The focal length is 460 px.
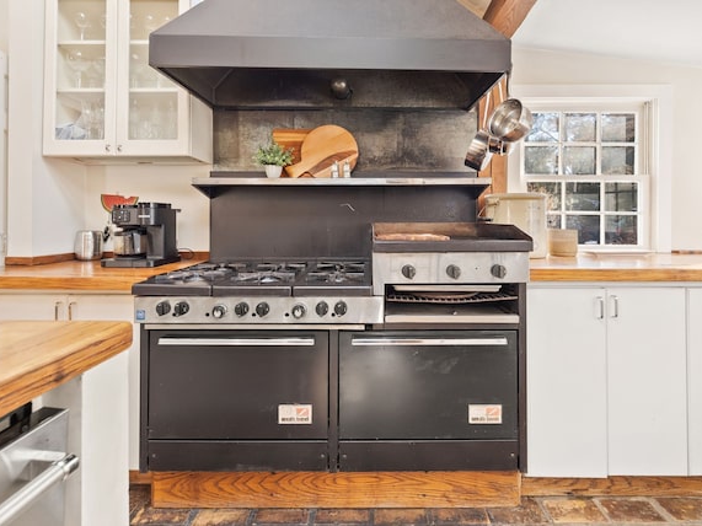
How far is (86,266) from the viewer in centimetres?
224

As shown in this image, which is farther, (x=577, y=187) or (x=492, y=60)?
(x=577, y=187)

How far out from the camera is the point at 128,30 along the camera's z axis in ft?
7.25

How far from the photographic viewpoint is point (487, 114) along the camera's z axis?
2550mm

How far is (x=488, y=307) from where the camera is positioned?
189cm

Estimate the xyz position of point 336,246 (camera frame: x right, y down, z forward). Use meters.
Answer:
(-0.08, -0.09, 2.47)

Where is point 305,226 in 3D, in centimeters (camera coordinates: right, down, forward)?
(-24, -19, 248)

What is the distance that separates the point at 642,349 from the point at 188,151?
85.3 inches

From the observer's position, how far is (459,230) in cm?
234

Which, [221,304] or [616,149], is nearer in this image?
[221,304]

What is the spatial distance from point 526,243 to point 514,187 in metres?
1.13

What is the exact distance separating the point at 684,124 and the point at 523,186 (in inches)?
38.1

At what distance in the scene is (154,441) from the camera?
1.76 metres

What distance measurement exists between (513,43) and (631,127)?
2.93 feet

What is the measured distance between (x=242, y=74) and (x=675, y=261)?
2301 millimetres

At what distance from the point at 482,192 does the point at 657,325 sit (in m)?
1.03

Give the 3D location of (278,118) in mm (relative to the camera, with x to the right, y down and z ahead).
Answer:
(-388, -774, 2482)

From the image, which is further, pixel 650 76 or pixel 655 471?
pixel 650 76

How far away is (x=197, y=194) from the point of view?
253cm

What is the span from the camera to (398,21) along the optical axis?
1945 millimetres

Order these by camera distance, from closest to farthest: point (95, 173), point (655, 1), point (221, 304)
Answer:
point (221, 304)
point (655, 1)
point (95, 173)

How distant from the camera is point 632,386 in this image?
185 centimetres

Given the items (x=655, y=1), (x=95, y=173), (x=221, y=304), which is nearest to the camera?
(x=221, y=304)
